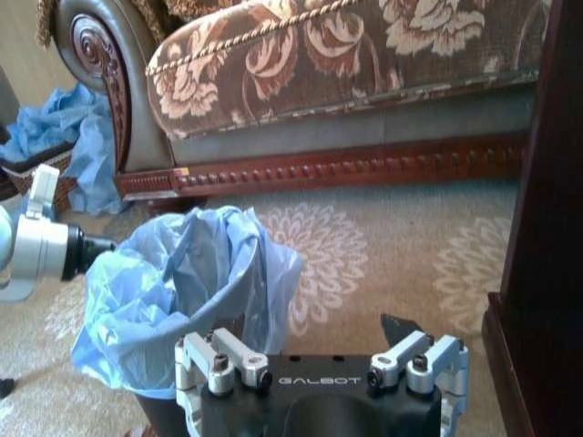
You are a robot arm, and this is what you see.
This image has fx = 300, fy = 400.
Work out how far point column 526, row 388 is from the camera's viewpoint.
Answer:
0.40m.
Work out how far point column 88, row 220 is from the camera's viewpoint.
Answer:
1.25m.
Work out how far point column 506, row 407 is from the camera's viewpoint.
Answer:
0.44m.
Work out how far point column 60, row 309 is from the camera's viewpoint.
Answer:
0.85m.
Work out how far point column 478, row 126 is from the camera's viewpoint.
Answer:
0.73m.
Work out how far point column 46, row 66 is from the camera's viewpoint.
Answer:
2.01m.
